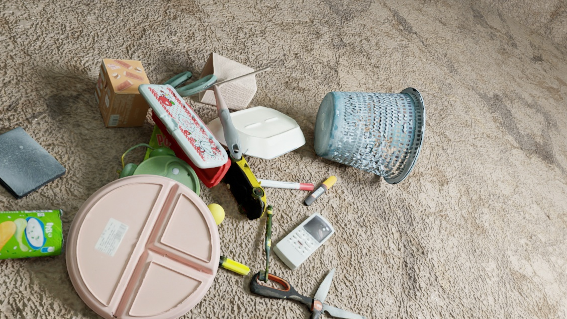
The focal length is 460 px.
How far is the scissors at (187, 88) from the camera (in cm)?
98.5
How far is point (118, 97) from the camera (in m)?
0.859
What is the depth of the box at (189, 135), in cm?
83.2
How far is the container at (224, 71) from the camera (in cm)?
105.4
